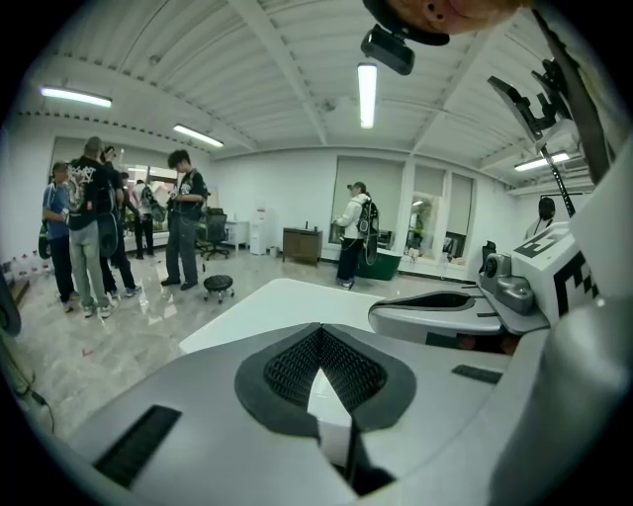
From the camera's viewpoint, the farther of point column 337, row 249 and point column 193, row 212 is point column 337, row 249.
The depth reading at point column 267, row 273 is 8.4 ft.
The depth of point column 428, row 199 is 9.6 ft.
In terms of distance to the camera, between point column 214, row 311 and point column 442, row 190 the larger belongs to point column 442, row 190.
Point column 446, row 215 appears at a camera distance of 9.0 ft.
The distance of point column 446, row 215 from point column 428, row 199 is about 1.8 ft.
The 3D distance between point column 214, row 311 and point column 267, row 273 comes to 4.1 ft.
